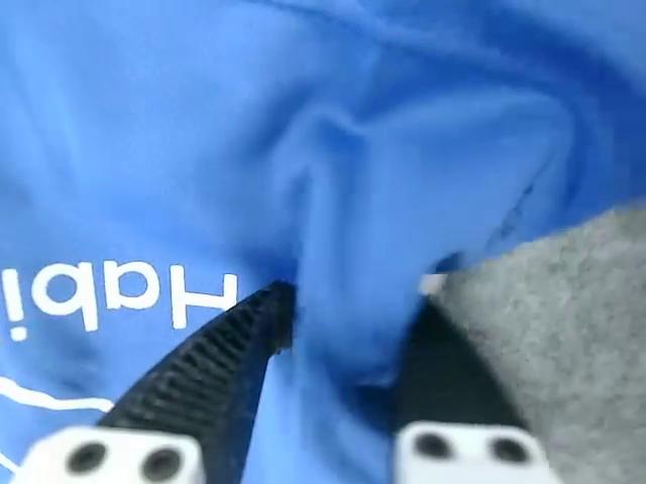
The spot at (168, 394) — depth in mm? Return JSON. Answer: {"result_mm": 90}
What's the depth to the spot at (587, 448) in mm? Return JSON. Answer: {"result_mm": 132}
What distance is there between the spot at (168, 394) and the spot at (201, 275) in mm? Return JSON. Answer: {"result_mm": 52}
